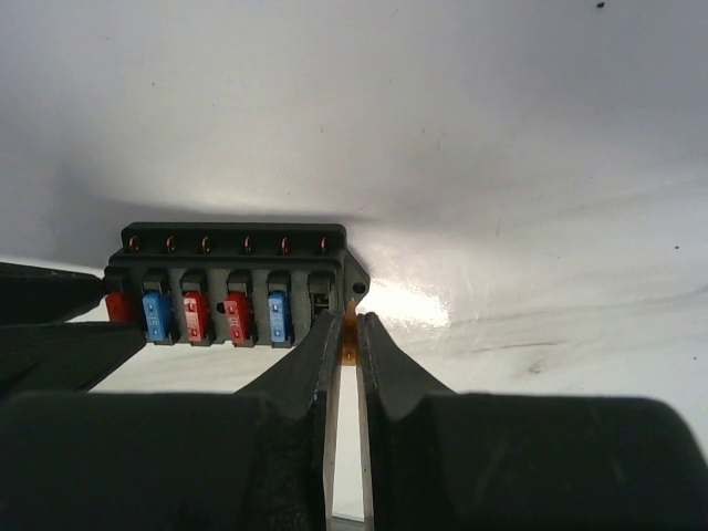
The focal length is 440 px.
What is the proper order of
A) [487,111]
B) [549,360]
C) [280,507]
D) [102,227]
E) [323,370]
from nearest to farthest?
[280,507]
[323,370]
[487,111]
[102,227]
[549,360]

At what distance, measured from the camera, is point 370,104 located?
0.533 feet

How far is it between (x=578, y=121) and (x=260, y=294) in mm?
136

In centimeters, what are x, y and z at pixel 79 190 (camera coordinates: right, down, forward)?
(-11.7, -3.3, 18.1)

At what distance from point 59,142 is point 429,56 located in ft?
0.489

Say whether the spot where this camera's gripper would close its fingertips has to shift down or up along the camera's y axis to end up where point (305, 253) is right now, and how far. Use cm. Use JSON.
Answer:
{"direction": "up", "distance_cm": 2.4}

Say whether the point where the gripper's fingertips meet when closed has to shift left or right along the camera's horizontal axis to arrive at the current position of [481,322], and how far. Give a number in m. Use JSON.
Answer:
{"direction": "right", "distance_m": 0.063}

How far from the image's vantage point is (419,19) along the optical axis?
15.0 cm

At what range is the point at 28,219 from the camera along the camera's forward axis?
18.7 centimetres

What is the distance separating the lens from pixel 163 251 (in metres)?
0.173

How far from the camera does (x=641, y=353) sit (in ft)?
0.674

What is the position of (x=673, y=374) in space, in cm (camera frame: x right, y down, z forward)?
(15.5, 5.2, 21.0)

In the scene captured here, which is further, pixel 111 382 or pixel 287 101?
pixel 111 382

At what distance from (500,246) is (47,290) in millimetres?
182

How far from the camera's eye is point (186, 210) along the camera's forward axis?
0.599ft

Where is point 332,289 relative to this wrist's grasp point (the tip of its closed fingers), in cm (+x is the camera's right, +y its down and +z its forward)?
(-0.4, -1.0, 1.3)

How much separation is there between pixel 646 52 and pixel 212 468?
18.9 cm

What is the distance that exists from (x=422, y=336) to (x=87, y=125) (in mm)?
167

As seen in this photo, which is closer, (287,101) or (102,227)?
(287,101)

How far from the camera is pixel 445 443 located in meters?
0.032

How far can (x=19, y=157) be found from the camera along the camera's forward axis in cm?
17.6

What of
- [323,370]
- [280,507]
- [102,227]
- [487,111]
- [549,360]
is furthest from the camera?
[549,360]

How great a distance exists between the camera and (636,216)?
17.7cm

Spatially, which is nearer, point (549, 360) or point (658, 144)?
point (658, 144)

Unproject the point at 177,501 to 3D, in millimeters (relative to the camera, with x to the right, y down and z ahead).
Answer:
(-12, 16, 29)

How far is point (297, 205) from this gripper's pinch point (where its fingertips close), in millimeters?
57

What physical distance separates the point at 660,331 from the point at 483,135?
12.7 cm
